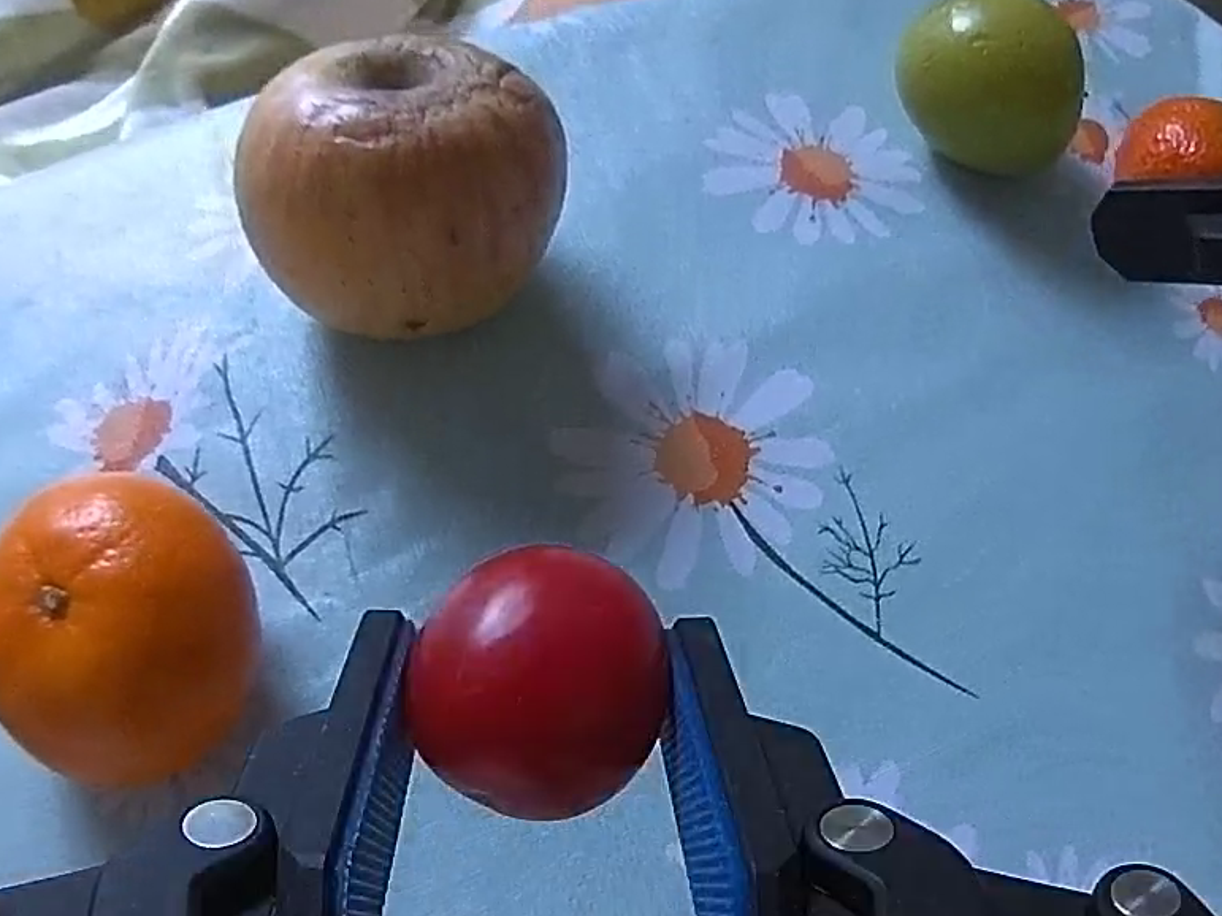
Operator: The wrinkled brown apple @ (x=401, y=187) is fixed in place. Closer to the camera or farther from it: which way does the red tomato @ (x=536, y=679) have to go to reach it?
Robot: farther
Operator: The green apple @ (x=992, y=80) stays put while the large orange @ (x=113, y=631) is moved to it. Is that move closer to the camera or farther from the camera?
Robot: farther
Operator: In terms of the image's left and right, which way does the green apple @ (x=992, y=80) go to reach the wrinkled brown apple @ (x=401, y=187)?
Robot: left
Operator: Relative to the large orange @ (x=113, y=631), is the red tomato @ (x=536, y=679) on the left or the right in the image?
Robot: right
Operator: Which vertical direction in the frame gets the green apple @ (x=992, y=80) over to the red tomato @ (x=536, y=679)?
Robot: down
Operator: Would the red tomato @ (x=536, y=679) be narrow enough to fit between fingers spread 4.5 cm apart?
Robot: Yes
